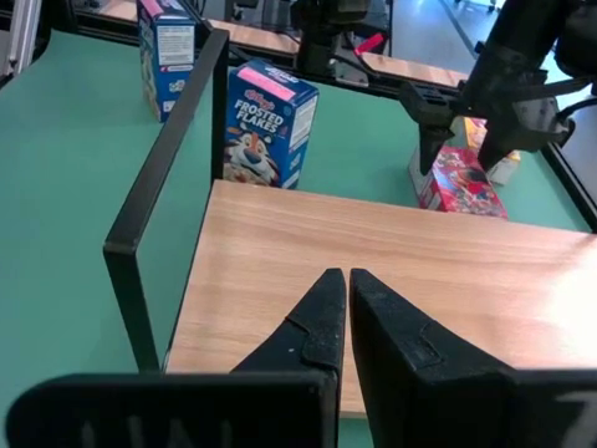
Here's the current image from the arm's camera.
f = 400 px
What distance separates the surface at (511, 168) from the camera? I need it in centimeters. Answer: 50.5 cm
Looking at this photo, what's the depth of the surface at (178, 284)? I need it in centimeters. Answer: 25.6 cm
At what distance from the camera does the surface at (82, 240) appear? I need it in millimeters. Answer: 354 mm
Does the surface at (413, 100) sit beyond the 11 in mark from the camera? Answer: yes
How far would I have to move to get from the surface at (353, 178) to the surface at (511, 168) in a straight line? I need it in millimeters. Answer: 211 mm
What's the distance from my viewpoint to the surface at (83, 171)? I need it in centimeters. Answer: 41.0 cm
